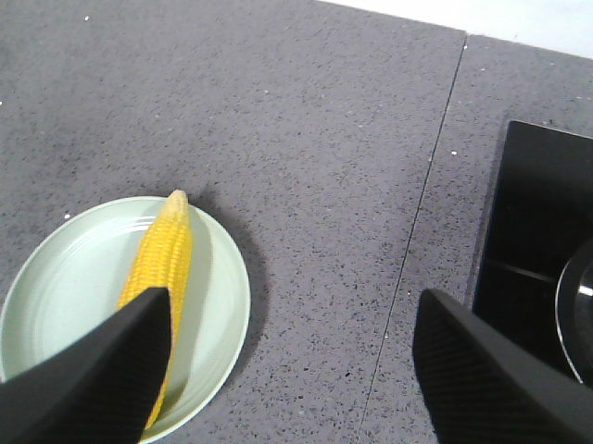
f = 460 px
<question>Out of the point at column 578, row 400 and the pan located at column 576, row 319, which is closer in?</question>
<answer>point at column 578, row 400</answer>
